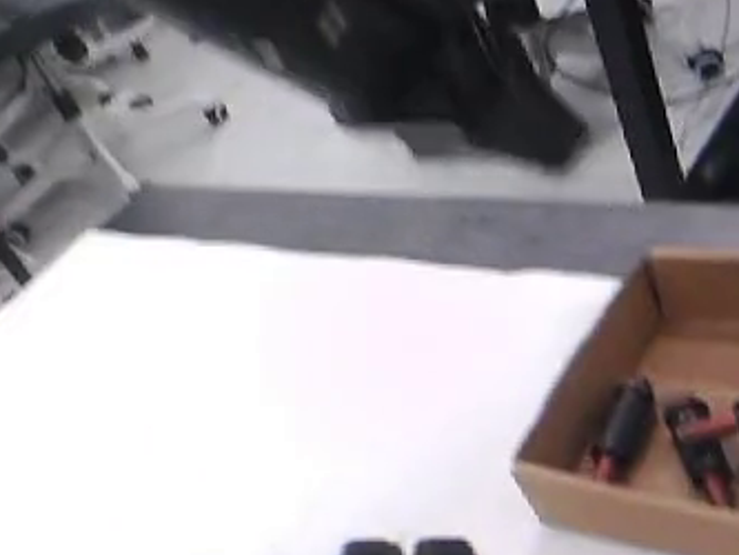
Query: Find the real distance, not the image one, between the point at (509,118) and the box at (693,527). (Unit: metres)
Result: 0.18
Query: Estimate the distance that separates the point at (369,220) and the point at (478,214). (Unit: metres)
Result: 0.08
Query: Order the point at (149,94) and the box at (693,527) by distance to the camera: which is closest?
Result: box at (693,527)
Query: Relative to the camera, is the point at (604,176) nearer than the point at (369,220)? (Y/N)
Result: N
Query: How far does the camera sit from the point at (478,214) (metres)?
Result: 0.71
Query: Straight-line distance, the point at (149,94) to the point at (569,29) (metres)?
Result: 1.49
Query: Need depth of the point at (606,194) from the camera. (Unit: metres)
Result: 1.92
